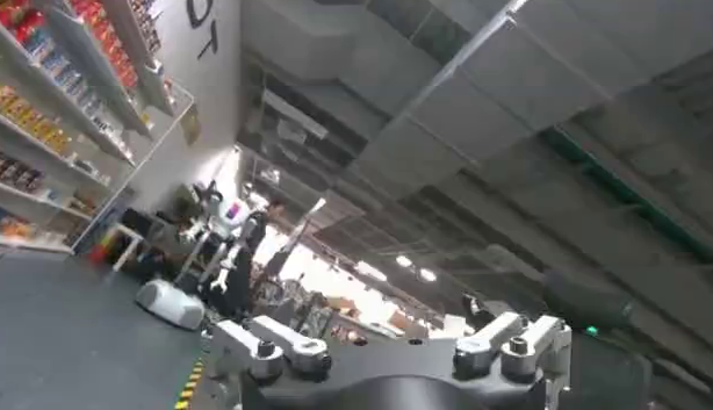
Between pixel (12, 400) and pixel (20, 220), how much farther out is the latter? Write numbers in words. One hundred seventy centimetres.
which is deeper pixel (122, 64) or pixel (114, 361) Pixel (122, 64).
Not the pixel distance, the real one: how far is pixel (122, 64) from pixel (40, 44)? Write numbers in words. Eighty-three centimetres.
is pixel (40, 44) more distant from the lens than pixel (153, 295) No.
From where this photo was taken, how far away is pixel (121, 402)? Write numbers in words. One hundred sixty-four centimetres.
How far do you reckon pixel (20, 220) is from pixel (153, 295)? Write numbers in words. One hundred thirty-seven centimetres.
